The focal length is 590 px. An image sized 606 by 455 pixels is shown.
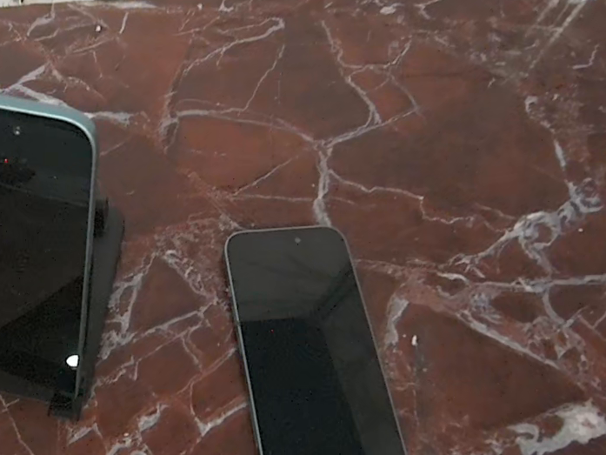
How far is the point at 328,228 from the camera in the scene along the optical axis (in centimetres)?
36.8

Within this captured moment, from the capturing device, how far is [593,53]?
0.518 metres

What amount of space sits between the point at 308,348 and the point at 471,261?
0.121 metres

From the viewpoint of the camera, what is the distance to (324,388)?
12.67 inches

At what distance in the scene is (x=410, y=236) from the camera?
0.395 m

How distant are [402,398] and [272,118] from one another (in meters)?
0.184

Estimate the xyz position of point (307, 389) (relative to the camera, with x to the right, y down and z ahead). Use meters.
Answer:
(-0.001, 0.079, 0.319)

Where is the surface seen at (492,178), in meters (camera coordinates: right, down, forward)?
(0.110, -0.028, 0.435)

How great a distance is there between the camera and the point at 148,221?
0.349 meters

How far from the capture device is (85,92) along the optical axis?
0.384 metres

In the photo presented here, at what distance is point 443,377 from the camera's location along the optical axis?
35.4 cm

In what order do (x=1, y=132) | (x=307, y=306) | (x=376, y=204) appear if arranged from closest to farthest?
(x=1, y=132), (x=307, y=306), (x=376, y=204)

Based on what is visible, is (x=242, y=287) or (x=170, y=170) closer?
(x=242, y=287)

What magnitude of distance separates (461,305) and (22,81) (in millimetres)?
306

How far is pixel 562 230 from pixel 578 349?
74mm

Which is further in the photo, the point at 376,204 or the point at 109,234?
the point at 376,204

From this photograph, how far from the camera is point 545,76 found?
495 mm

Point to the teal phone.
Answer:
(3,237)
